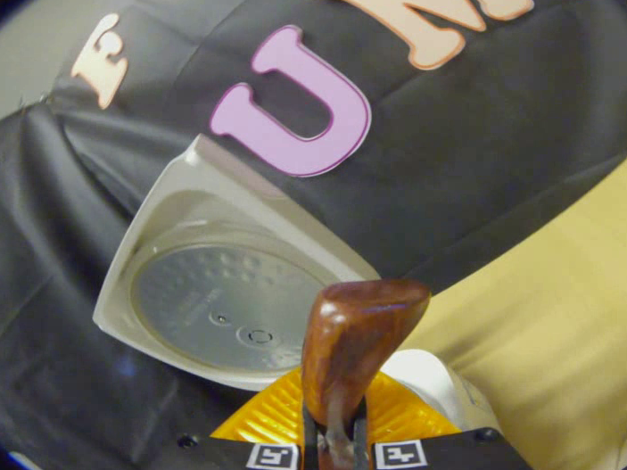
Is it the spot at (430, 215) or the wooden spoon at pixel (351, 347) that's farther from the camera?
The spot at (430, 215).
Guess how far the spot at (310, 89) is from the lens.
About 48.1 centimetres.
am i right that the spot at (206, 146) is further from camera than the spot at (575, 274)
No.
